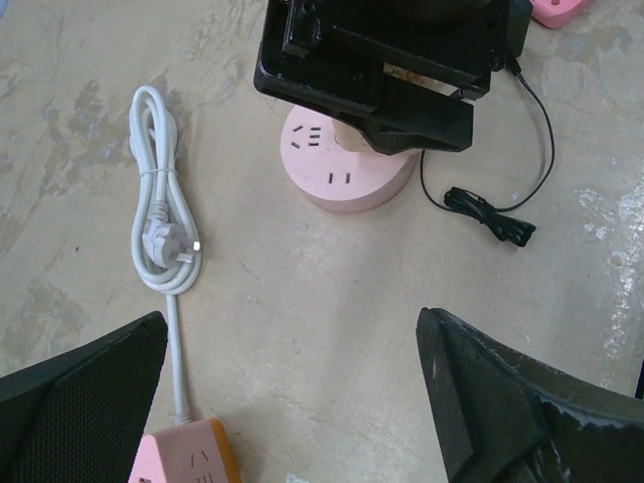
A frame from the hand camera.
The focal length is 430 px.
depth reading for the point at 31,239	418 mm
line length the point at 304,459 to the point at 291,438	17 mm
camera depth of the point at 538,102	313 mm
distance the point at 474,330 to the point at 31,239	442 mm
